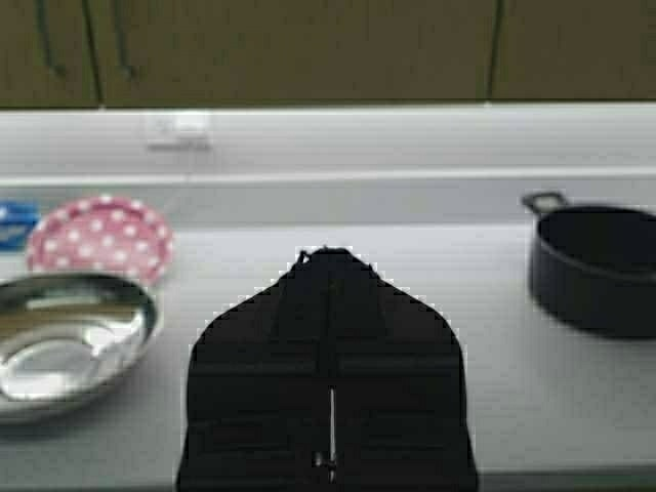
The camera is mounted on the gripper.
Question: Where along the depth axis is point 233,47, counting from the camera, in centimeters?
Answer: 65.9 cm

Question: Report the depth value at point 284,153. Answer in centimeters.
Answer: 104.0 cm

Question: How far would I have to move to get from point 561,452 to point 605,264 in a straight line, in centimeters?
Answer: 41.1 cm

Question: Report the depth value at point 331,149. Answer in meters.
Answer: 1.044 m

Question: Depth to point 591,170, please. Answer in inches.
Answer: 43.0 in

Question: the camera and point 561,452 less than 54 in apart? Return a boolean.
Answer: True

